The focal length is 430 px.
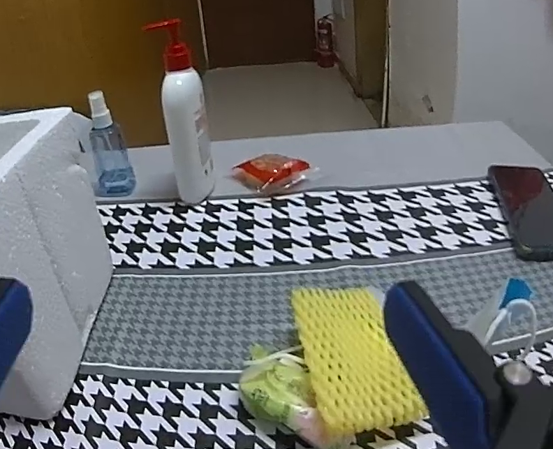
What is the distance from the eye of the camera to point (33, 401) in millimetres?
227

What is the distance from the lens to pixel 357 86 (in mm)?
2903

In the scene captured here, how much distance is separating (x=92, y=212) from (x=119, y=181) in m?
0.17

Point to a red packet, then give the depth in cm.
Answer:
(273,170), 48.0 cm

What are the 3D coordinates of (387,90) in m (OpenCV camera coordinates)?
(0.608, -0.691, 2.160)

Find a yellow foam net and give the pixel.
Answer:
[353, 362]

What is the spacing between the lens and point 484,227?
1.325 ft

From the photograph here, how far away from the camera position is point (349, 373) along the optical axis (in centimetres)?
23.9

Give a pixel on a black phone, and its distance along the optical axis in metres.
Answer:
[535,209], 0.400 metres

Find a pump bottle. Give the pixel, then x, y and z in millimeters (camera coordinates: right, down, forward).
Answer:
[186, 132], at (-93, -94, 426)

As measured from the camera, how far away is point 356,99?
9.544 feet

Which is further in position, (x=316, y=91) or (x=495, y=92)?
(x=316, y=91)

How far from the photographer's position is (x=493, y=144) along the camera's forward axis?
554 mm

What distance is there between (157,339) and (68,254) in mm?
94

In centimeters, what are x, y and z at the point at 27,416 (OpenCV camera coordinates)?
(-16.2, 14.1, 23.8)

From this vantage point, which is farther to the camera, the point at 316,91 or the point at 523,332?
the point at 316,91

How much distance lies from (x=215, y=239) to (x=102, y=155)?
0.18 m

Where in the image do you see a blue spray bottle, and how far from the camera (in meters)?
(109, 153), 0.474 meters

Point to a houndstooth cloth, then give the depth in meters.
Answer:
[276, 230], 0.428 meters

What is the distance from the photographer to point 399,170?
20.05 inches

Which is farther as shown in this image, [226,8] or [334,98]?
[226,8]

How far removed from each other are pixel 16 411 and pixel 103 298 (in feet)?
0.45

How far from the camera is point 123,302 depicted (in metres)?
0.35
